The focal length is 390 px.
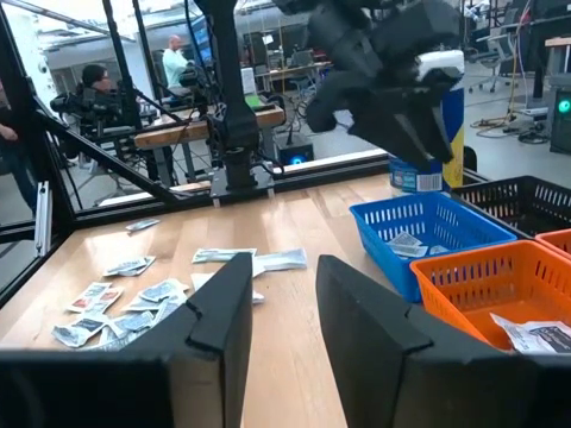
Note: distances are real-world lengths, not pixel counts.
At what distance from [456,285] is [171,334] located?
35.4 centimetres

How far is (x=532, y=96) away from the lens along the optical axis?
12.366ft

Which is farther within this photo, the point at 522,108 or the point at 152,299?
the point at 522,108

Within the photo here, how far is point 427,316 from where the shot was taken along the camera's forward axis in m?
0.071

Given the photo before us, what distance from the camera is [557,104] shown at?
9.690 feet

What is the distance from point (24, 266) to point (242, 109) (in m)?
0.454

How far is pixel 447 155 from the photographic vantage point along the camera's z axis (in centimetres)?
39.3

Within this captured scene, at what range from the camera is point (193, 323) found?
2.52 inches

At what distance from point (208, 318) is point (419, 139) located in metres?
0.383

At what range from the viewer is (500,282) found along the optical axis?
1.227ft

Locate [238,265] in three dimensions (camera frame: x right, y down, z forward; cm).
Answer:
(-1.2, 1.3, 9.4)

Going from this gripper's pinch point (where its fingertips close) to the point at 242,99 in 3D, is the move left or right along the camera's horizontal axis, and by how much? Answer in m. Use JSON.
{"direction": "left", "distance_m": 0.079}

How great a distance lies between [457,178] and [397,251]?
17.0 cm

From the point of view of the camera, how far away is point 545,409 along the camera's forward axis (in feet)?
0.120

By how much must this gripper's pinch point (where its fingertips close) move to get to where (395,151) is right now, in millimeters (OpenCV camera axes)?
(104, -79, 270)

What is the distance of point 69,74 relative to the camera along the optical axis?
3.511 meters

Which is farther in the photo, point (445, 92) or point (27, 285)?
point (27, 285)

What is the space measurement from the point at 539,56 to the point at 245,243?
405.0 cm

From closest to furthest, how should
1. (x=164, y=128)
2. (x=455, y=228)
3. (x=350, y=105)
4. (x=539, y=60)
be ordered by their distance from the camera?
1. (x=350, y=105)
2. (x=455, y=228)
3. (x=164, y=128)
4. (x=539, y=60)

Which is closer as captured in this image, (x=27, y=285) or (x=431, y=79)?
(x=431, y=79)

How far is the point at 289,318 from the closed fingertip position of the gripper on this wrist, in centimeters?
29.0

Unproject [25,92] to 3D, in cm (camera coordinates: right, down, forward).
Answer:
(-42.5, -20.0, 59.1)

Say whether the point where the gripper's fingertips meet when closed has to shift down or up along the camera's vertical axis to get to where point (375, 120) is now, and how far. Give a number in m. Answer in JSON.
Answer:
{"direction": "up", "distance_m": 0.108}

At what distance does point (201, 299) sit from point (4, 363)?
0.045m

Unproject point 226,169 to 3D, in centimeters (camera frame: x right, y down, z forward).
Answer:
(-11.3, -8.5, 72.7)

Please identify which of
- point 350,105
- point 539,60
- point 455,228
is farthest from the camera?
point 539,60

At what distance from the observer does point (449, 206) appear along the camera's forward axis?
1.551 feet
